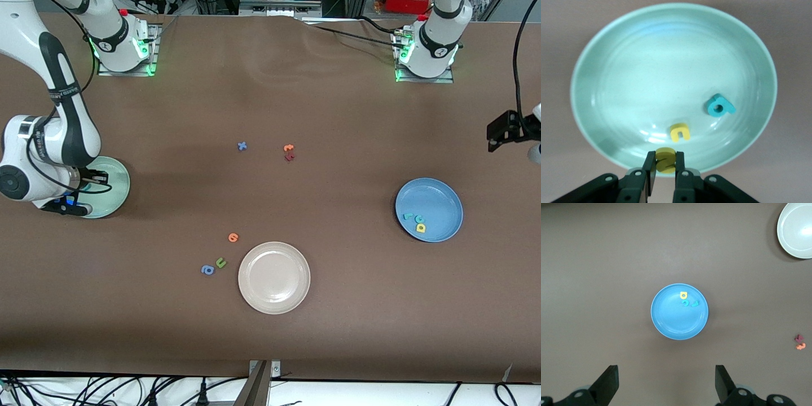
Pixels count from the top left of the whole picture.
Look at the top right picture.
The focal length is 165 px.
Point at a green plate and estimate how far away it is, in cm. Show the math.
Location: (605, 50)
Edge pixels: (571, 81), (776, 92)
Size in pixels = sqrt((776 - 571)^2 + (92 - 81)^2) = 205 px
Actual size ≈ 18.6 cm
Depth = focal length * actual size / size in pixels = 165 * 18.6 / 205 = 15.0 cm
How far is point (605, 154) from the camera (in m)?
0.186
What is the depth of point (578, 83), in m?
0.141
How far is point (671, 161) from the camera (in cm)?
14.3
